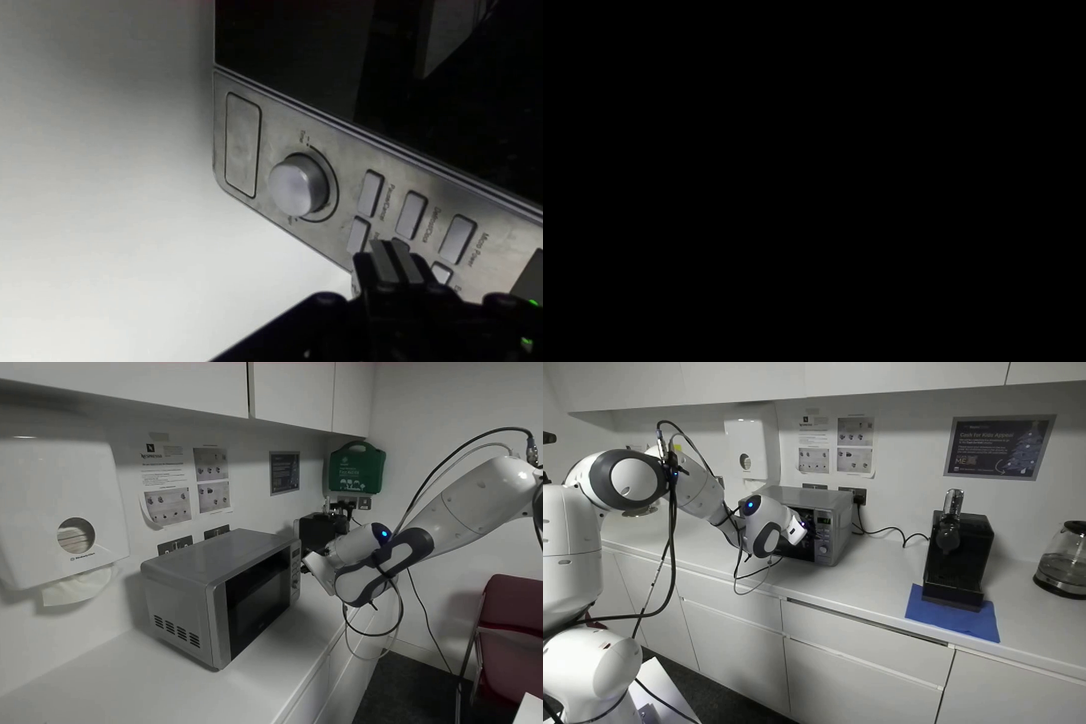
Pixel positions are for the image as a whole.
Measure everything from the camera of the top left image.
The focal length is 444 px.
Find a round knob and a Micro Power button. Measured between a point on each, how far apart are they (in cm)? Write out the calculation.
Round knob: pixel (298, 186), depth ≈ 22.1 cm
Micro Power button: pixel (457, 240), depth ≈ 18.4 cm
Offset in the image plane ≈ 7.2 cm
Depth offset = 22.1 - 18.4 = 3.7 cm
Distance = √(offset in the image plane² + depth offset²) = √(7.2² + 3.7²) = 8.1 cm
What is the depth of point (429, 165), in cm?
18.1
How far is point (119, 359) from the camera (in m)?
0.321
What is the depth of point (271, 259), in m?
0.439
